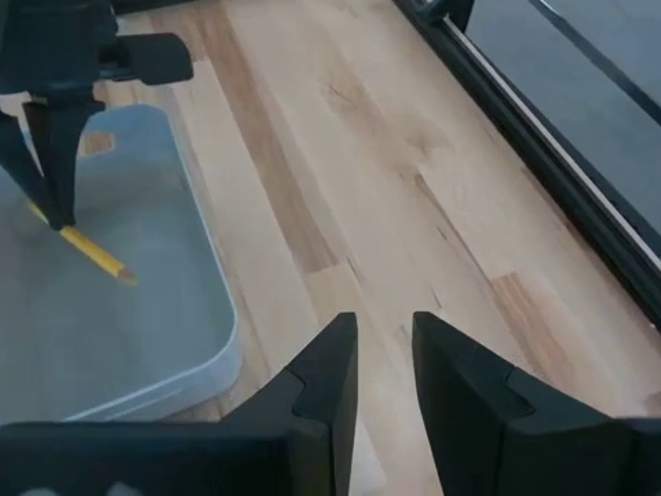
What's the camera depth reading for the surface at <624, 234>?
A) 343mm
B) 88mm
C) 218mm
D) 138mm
A
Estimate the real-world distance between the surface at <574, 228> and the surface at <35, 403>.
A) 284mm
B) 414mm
B
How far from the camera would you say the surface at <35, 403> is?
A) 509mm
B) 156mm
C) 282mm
C
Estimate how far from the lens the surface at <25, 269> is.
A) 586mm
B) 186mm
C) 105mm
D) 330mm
D
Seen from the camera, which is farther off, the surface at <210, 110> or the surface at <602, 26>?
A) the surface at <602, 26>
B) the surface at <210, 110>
A
